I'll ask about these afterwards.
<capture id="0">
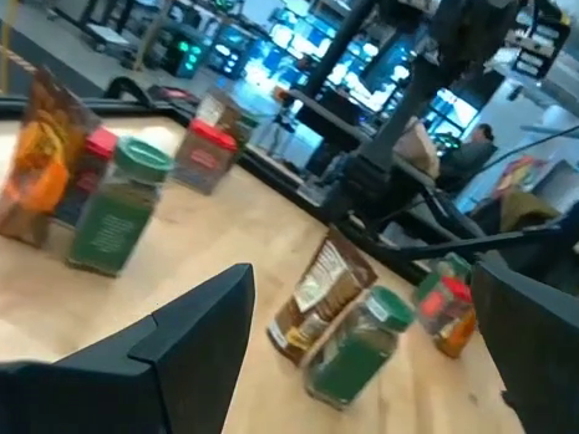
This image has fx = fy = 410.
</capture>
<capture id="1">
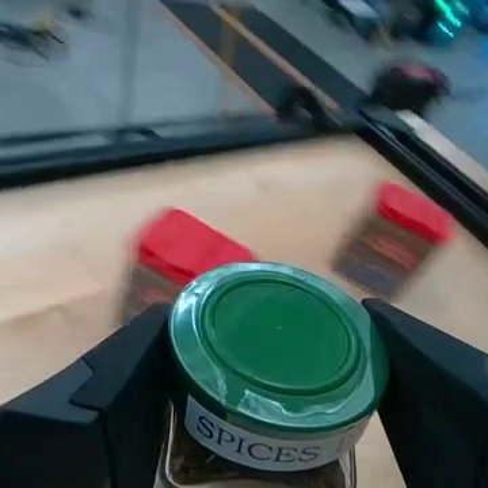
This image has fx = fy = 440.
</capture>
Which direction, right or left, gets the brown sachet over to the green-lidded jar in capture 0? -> left
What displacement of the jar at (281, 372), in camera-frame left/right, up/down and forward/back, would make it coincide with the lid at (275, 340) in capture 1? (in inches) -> 0.0 to the left, 0.2 up and 0.2 forward
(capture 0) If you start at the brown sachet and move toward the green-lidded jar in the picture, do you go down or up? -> up
